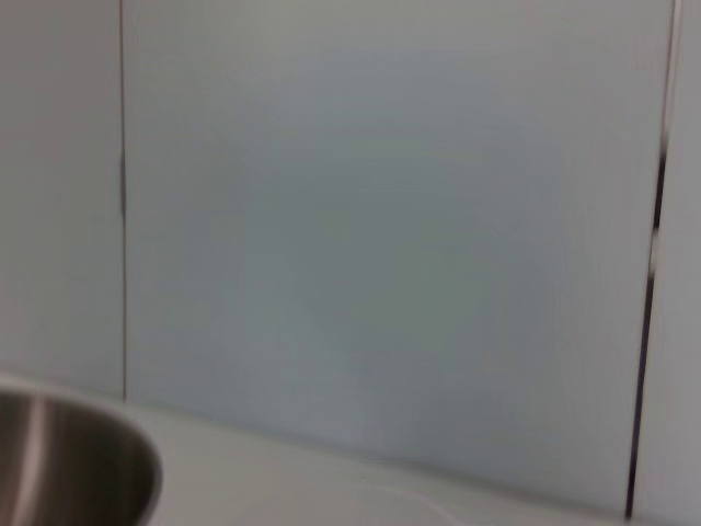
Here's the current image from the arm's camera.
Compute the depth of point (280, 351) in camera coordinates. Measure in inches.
20.0 in

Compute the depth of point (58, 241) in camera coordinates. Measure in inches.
23.2 in

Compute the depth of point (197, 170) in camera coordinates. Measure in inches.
20.4 in

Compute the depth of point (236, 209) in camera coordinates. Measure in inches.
20.0 in

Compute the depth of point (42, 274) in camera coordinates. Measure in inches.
23.8 in

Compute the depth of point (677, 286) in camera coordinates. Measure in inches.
15.3 in

